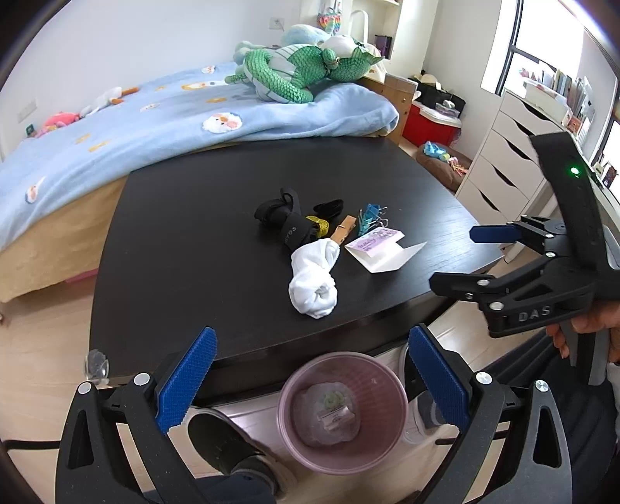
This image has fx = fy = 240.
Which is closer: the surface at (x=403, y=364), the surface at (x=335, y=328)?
The surface at (x=335, y=328).

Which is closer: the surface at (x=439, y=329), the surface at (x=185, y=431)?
The surface at (x=185, y=431).

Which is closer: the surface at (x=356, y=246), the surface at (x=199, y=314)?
The surface at (x=199, y=314).

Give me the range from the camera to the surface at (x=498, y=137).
About 0.683 m from the camera.

